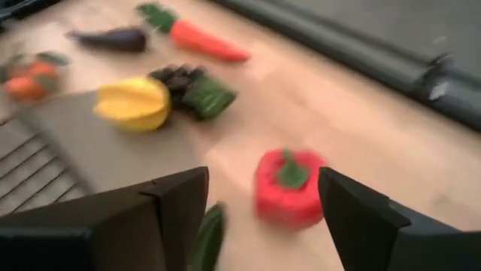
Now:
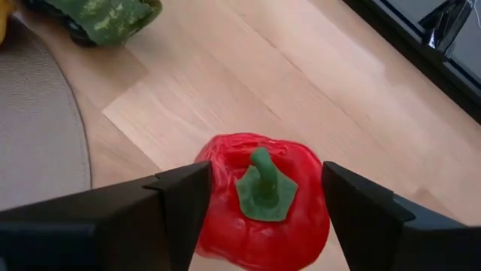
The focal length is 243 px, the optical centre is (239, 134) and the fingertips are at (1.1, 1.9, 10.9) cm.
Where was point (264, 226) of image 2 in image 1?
[291, 191]
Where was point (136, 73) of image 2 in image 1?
[223, 133]
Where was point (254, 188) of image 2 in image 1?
[286, 172]
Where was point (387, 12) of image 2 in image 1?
[383, 75]
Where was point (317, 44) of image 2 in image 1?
[336, 103]
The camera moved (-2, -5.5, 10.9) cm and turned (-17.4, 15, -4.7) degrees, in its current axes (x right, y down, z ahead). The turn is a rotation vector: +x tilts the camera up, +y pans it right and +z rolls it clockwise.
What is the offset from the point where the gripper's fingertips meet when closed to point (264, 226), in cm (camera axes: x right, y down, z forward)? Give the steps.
Match in image 1: (291, 191)
Lens distortion: small
With the camera's turn undone = (291, 191) rotated by (17.4, -15, 4.7) degrees = (224, 117)
Parallax in y = 117 - 226 = -109 px
Pixels from centre = 117 - 134 = -17 px
Depth = (focal length * move down - pixels from centre * move ahead) / parallax = (243 * (-5.5) - (-17) * 10.9) / (-109) = (-1336.5 - (-185.3)) / (-109) = -1151.2 / (-109) = 10.6 cm
Right of the camera = (x - centre x) * depth / focal length = (264 - 239) * 10.6 / 243 = 1.1 cm
Down from the camera = (y - centre y) * depth / focal length = (226 - 134) * 10.6 / 243 = 4.0 cm
From the fingertips = (right, down, depth) - fingertips = (1.1, 4.0, 10.6) - (1.1, 1.9, 10.9) = (0.0, 2.1, -0.3) cm
Is that point where the fingertips would close? no
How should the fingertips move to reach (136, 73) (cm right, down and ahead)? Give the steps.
Match in image 1: (223, 133)
Lens distortion: small
With the camera's turn undone = (223, 133) rotated by (17.4, -15, 4.7) degrees = (157, 50)
Parallax in y = 50 - 73 = -23 px
Pixels from centre = 50 - 134 = -84 px
Depth = (focal length * move down - pixels from centre * move ahead) / parallax = (243 * (-5.5) - (-84) * 10.9) / (-23) = (-1336.5 - (-915.6)) / (-23) = -420.9 / (-23) = 18.3 cm
Right of the camera = (x - centre x) * depth / focal length = (136 - 239) * 18.3 / 243 = -7.8 cm
Down from the camera = (y - centre y) * depth / focal length = (73 - 134) * 18.3 / 243 = -4.6 cm
From the fingertips = (right, down, depth) - fingertips = (-7.8, -4.6, 18.3) - (1.1, 1.9, 10.9) = (-8.9, -6.5, 7.4) cm
Is that point where the fingertips would close? no
